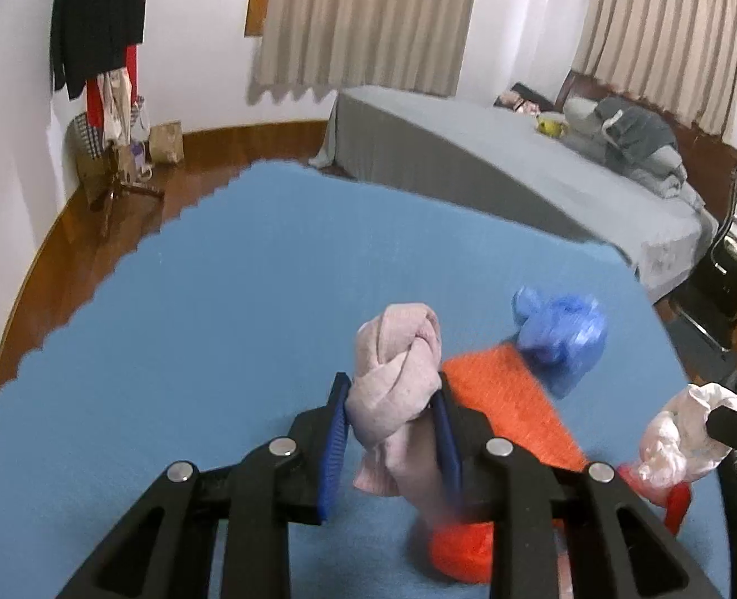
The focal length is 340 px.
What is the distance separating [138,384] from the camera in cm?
19.4

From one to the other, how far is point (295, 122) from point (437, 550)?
8.152 feet

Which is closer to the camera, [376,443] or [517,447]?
[517,447]

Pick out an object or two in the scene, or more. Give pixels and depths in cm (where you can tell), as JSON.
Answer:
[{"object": "crumpled blue plastic bag", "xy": [564, 340], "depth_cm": 21.5}, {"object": "blue counter", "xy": [194, 337], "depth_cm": 23.3}, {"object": "knotted pink cloth", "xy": [397, 376], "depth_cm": 10.2}, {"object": "white crumpled wad", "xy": [678, 437]}, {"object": "orange mesh sleeve", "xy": [506, 404]}]

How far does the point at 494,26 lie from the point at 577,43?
80.0 cm

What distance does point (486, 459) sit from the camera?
0.07m

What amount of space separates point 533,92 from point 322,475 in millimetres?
3536

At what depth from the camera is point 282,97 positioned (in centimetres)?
200.4

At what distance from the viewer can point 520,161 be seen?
932 mm

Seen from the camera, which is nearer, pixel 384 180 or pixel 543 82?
pixel 384 180

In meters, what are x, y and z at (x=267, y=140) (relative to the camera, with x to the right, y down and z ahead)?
(-0.712, -1.093, 2.130)

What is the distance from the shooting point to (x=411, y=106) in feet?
4.50

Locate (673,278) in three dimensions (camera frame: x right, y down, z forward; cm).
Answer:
(134.7, -9.8, 107.3)

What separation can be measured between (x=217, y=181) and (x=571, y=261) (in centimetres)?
181.3

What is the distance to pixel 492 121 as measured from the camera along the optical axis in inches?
59.45

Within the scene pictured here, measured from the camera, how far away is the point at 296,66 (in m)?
1.83

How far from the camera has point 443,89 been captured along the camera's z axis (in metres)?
2.38

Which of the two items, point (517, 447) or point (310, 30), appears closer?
point (517, 447)
